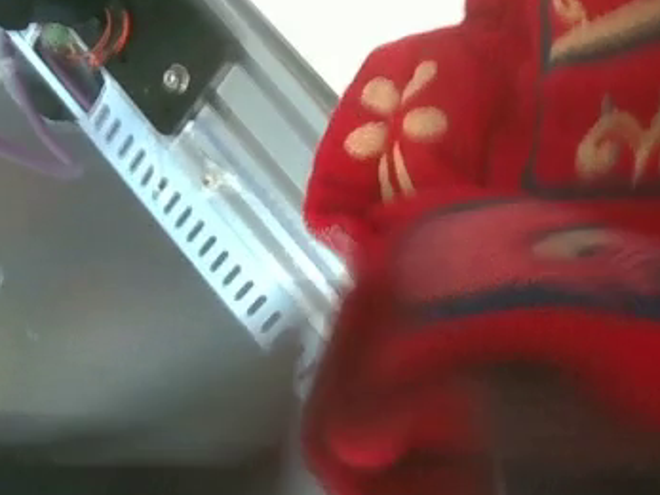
Is the slotted rail at <193, 225> more distant from the camera than 1 meter?
=> No.
Seen from the camera, which is farther off, the surface at <314, 4> or the surface at <135, 280>? Reply in plain English.
=> Of the surface at <314, 4> and the surface at <135, 280>, the camera is farther from the surface at <135, 280>.
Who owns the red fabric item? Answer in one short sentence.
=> I can't tell from the photo who owns it.
What's the 3D distance the slotted rail at <193, 225> to the surface at <320, 67>? Roughly is fine. Reply in plain English.
=> In the real scene, the slotted rail at <193, 225> and the surface at <320, 67> are separated by 0.13 meters, point to point.
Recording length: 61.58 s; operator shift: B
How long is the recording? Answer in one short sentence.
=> The recording is 61.58 s long.
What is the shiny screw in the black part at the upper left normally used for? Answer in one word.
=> Fastening
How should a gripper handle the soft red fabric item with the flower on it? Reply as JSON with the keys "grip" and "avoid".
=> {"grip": "gentle but firm, on a thick fold of the fabric", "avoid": "snagging or pulling at the decoration"}
